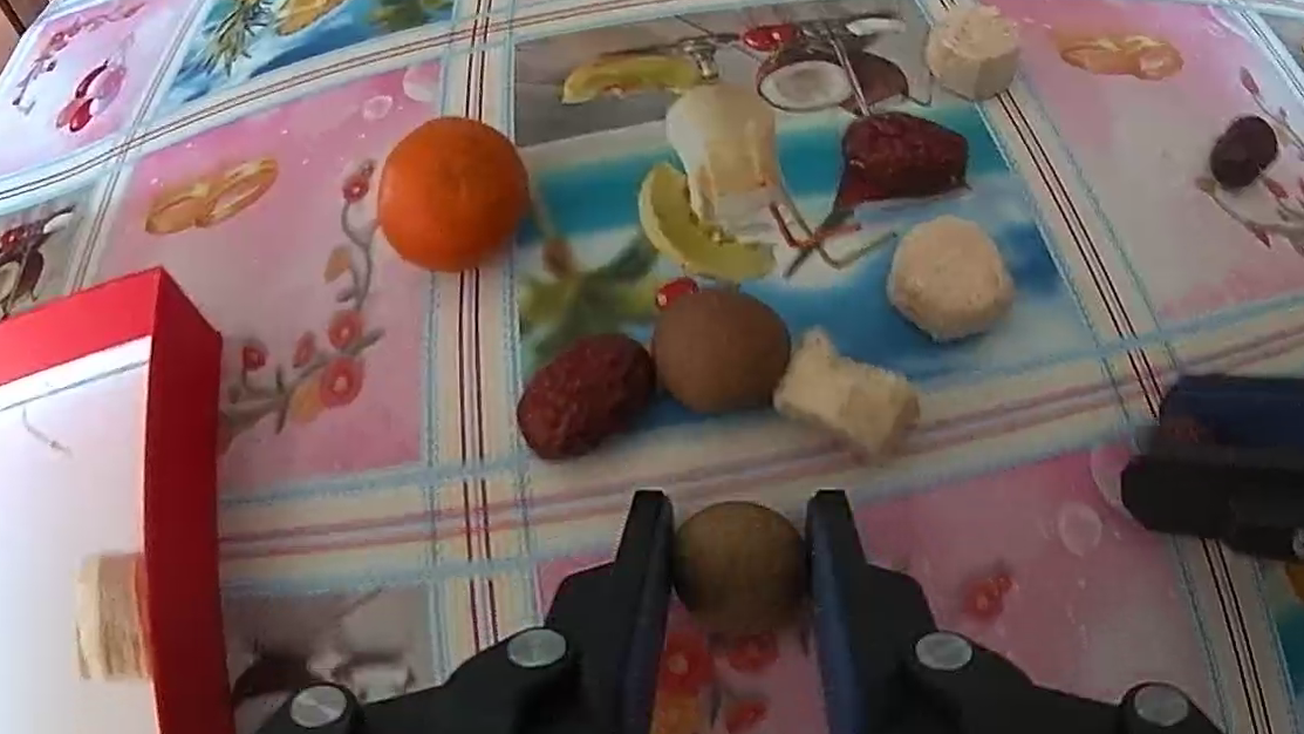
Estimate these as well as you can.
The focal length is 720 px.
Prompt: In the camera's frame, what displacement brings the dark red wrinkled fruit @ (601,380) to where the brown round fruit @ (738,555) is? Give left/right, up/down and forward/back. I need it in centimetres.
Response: right 2.4 cm, down 2.5 cm and back 2.2 cm

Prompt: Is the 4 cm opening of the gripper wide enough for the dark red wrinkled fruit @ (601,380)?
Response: yes

